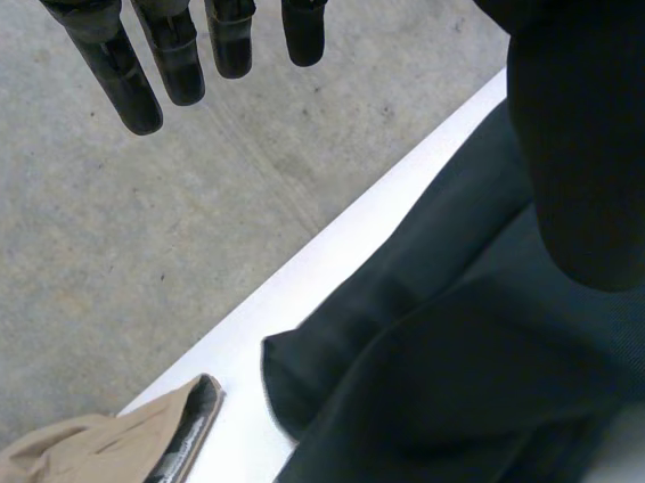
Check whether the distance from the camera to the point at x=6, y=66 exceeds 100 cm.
no

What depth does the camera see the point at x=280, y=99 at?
About 64.9 cm.

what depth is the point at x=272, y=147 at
It's about 64.8 cm away.

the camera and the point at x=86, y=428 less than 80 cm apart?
yes

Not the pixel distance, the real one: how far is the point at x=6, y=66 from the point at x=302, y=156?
Just about 38.7 cm.

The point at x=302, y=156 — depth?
Close to 66.5 cm.

